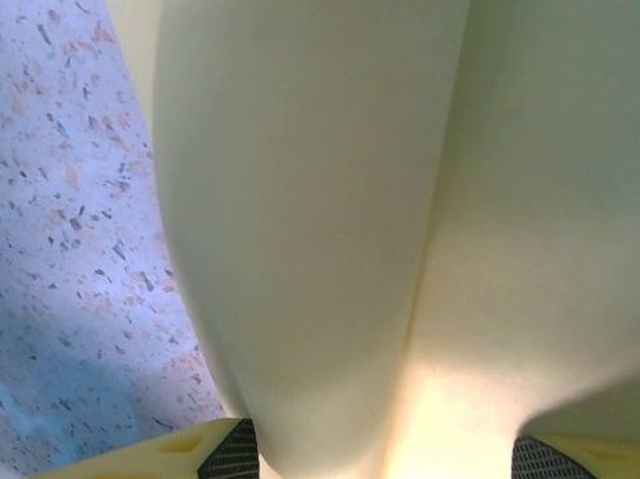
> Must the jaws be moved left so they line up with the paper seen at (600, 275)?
no
